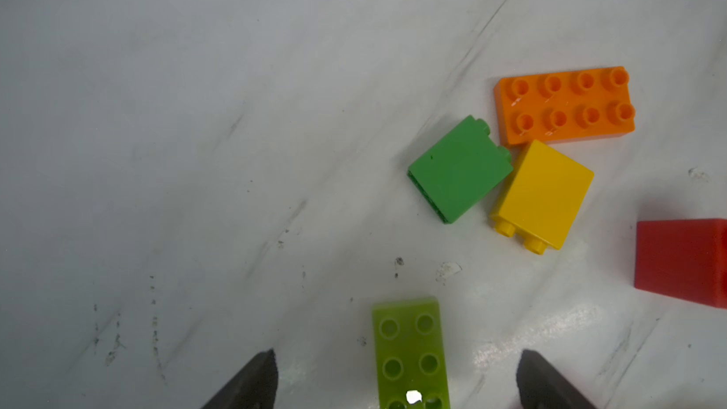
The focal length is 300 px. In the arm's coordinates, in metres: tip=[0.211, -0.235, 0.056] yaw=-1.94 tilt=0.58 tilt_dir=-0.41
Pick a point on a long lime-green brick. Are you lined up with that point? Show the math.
Long lime-green brick: at (412, 384)
Spot straight below the gripper: (396, 333)
Gap right in the image ≈ 0.007 m
Gap up in the image ≈ -0.021 m
Image right, in the arm's axes = (cos(yaw), sin(yaw)) = (cos(-1.94), sin(-1.94)) = (-0.361, -0.933)
Image up, in the arm's axes = (-sin(yaw), cos(yaw)) = (0.933, -0.361)
Move = gap right × image right + gap up × image up = 0.007 × (-0.361, -0.933) + (-0.021) × (0.933, -0.361) = (-0.022, 0.001) m
Goal = tip + move = (0.211, -0.235) + (-0.022, 0.001) = (0.189, -0.234) m
Length of the move = √((-0.022)² + 0.001²) = 0.022 m
Lined up (within 0.02 m)? 0.022 ≥ 0.02, so no
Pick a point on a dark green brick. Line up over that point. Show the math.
Dark green brick: at (461, 168)
Spot straight below the gripper: (396, 333)
Gap right in the image ≈ 0.030 m
Gap up in the image ≈ 0.069 m
Image right, in the arm's axes = (cos(yaw), sin(yaw)) = (cos(-1.94), sin(-1.94)) = (-0.361, -0.933)
Image up, in the arm's axes = (-sin(yaw), cos(yaw)) = (0.933, -0.361)
Move = gap right × image right + gap up × image up = 0.030 × (-0.361, -0.933) + 0.069 × (0.933, -0.361) = (0.054, -0.053) m
Goal = tip + move = (0.211, -0.235) + (0.054, -0.053) = (0.265, -0.288) m
Length of the move = √(0.054² + (-0.053)²) = 0.076 m
Lined up before moving (within 0.02 m)? 0.076 ≥ 0.02, so no
